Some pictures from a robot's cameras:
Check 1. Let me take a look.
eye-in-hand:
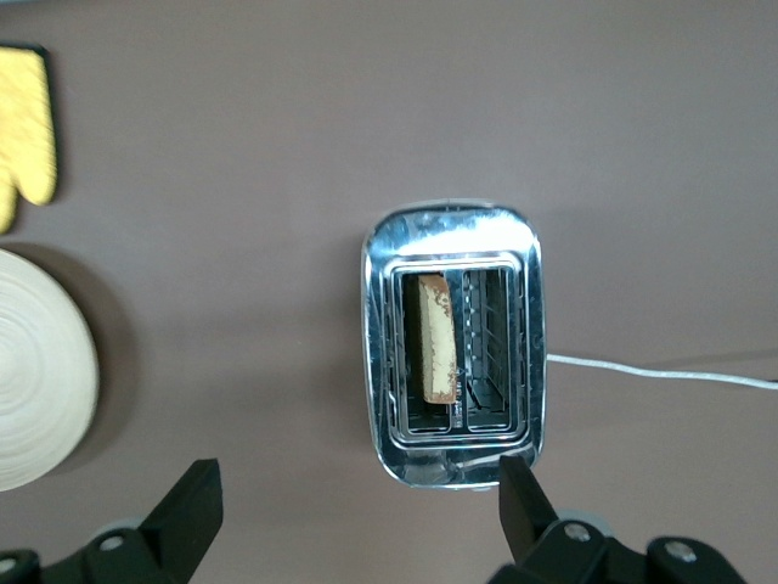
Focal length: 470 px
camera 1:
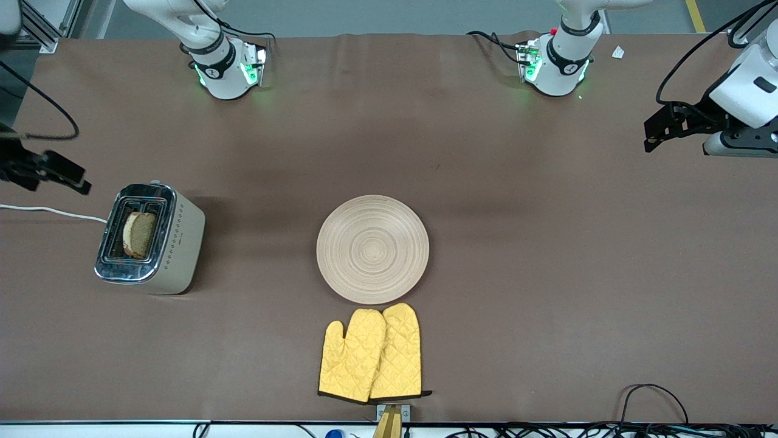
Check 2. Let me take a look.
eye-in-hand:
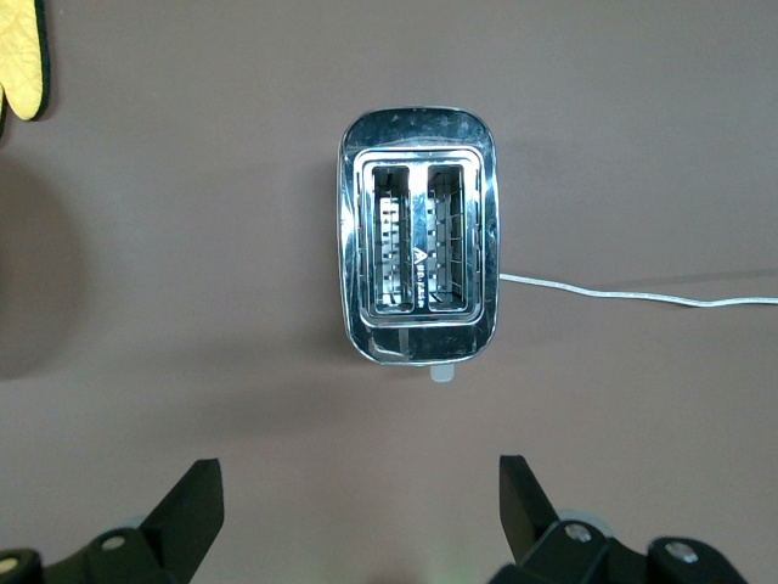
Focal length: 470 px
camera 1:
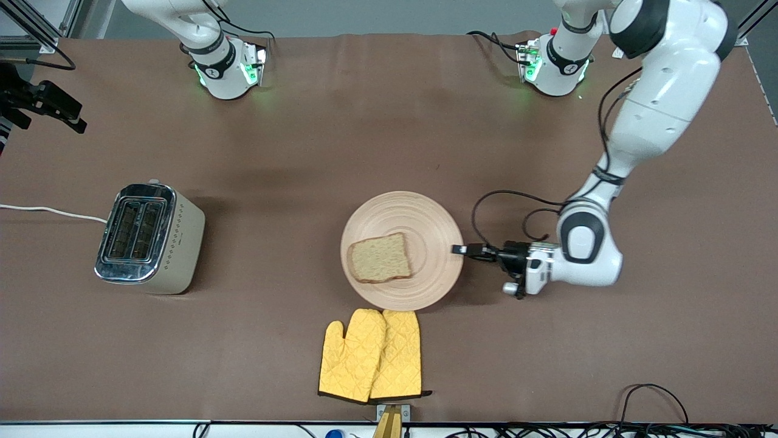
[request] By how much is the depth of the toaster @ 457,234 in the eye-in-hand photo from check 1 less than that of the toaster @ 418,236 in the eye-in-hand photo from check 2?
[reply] 6.3 cm.
